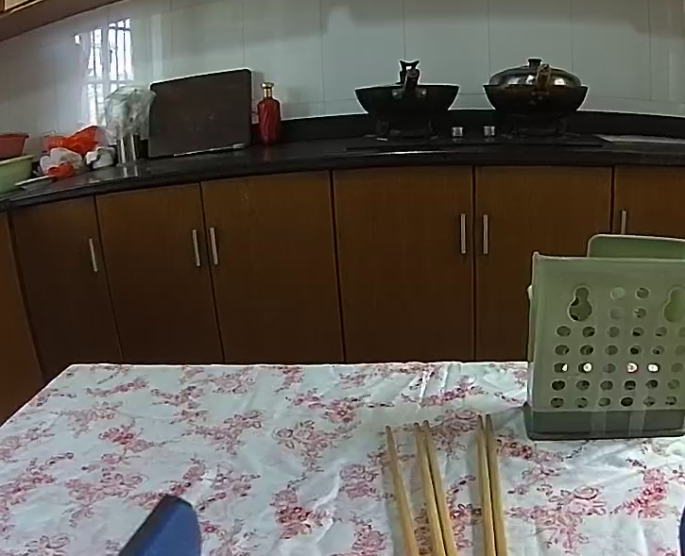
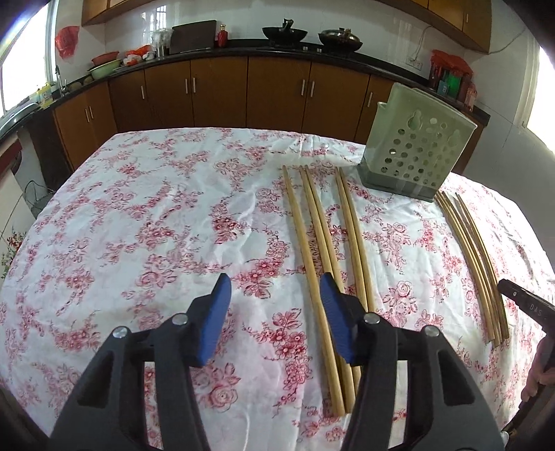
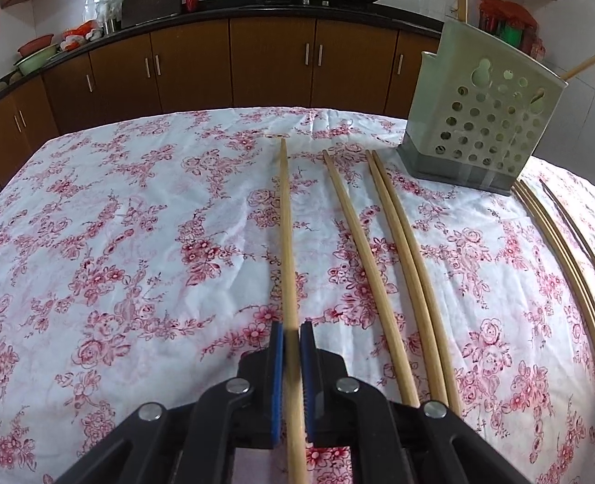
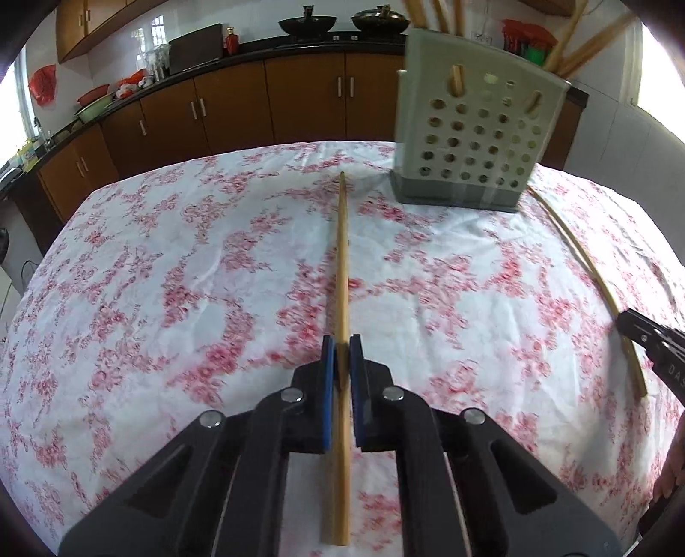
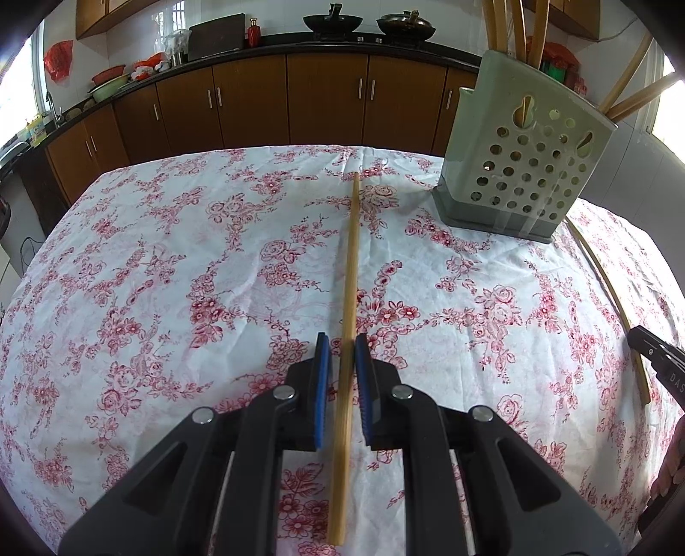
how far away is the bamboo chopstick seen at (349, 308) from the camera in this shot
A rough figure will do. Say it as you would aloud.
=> Fourteen centimetres.
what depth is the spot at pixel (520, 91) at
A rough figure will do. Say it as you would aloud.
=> Ten centimetres.
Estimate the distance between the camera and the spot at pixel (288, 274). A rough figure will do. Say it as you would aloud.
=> Sixteen centimetres.
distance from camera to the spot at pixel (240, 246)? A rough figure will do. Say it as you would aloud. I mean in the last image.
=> Seventeen centimetres.
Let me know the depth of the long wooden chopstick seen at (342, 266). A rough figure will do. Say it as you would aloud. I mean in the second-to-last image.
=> Sixteen centimetres.
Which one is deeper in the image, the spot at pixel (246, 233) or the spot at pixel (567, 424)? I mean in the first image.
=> The spot at pixel (246, 233).
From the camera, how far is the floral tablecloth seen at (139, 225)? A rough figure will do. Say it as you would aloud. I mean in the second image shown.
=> Nineteen centimetres.
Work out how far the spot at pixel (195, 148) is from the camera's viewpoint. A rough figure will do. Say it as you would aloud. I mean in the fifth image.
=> One hundred twenty-two centimetres.
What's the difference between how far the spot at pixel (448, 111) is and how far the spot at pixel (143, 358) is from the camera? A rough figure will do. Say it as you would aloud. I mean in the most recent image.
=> Ninety-four centimetres.
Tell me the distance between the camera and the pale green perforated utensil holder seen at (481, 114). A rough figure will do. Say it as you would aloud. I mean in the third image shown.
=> Eighteen centimetres.
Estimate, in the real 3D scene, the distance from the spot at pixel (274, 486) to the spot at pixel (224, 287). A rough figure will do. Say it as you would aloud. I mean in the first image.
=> One hundred thirty-five centimetres.
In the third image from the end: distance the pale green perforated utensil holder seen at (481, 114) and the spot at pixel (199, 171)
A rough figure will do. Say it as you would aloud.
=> Twenty-four centimetres.
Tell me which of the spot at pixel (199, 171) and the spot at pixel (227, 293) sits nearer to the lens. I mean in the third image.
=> The spot at pixel (227, 293).
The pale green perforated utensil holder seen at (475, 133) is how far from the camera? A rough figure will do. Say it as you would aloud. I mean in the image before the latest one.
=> Sixteen centimetres.
